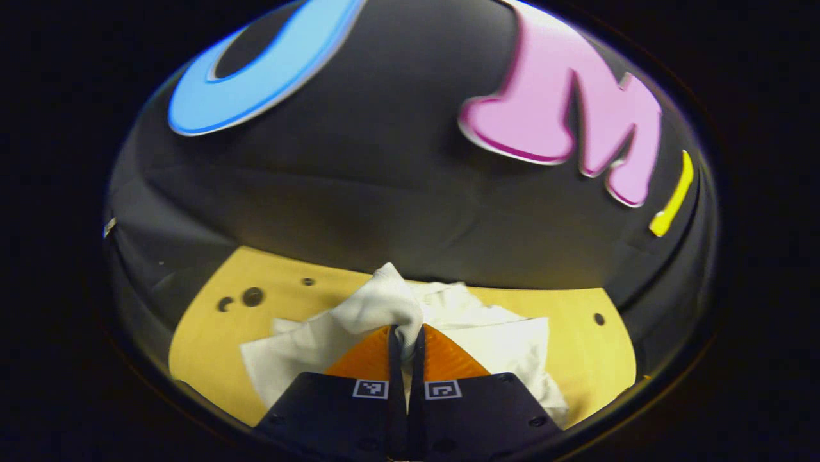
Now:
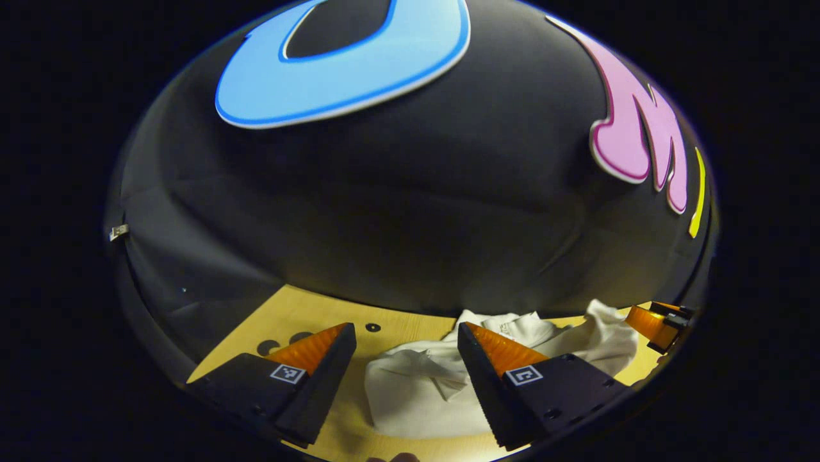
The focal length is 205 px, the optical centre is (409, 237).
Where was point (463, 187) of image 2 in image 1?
[336, 171]
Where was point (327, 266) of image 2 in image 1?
[262, 232]
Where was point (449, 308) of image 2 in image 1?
[367, 269]
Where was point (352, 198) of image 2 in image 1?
[262, 182]
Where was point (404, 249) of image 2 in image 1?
[308, 220]
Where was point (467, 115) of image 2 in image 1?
[330, 107]
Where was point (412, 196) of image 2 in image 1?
[300, 179]
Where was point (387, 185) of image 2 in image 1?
[281, 172]
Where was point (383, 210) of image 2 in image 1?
[284, 190]
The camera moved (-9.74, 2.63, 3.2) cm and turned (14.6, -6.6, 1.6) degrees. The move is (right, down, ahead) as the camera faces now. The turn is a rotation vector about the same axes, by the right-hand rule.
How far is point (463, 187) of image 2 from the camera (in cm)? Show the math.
Same point in image 1: (336, 171)
Lens distortion: too large to triangulate
Estimated depth ≈ 16.9 cm
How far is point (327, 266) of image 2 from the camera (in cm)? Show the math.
Same point in image 1: (262, 232)
Lens distortion: too large to triangulate
Estimated depth ≈ 27.3 cm
